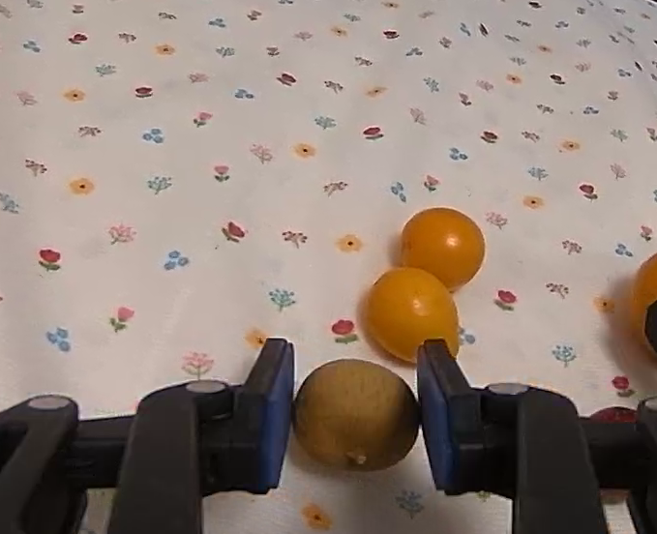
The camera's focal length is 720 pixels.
Query: Q: distance between the flowered tablecloth located at (174, 82) and point (643, 284)? Give it in centimetres. Format: JSON
Result: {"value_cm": 18.5}
Query: How far away from the viewer does the flowered tablecloth located at (174, 82) sit? Give it in centimetres. Format: JSON
Result: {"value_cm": 26.7}
Query: Is point (178, 493) nearer than 4 cm to the camera or not? Format: JSON
Result: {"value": false}
Query: what is distance of point (152, 269) to the camera
Give it in centimetres. Format: JSON
Result: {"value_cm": 20.3}
Query: Taking depth into account, what's the distance between the small brownish-green fruit located at (355, 416) and point (152, 269)? Give it in centimetres. Format: JSON
Result: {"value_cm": 8.8}
Query: Work out how far point (403, 284) is from the camera's viewpoint. Give it in centimetres. Format: JSON
Result: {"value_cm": 19.3}
Query: What's the camera depth reading for the small brownish-green fruit located at (355, 416)? Give it in centimetres. Format: JSON
Result: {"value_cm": 14.0}
